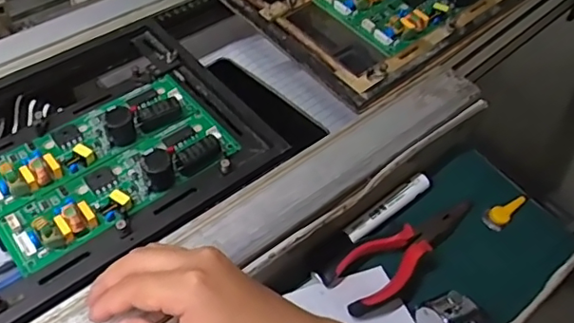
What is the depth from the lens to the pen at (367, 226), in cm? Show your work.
Edges: (309, 268), (430, 180)
Physical span across the line of sight ≈ 12.6 cm
Span in the image = √((430 - 309)² + (268 - 180)²) = 150 px
Focal length ≈ 560 px
Depth = focal length × physical span / span in the image = 560 × 12.6 / 150 = 47.0 cm
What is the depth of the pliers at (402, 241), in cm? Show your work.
Edges: (348, 306), (467, 213)
Physical span across the line of sight ≈ 12.1 cm
Span in the image = √((467 - 348)² + (306 - 213)²) = 151 px
Depth = focal length × physical span / span in the image = 560 × 12.1 / 151 = 44.9 cm
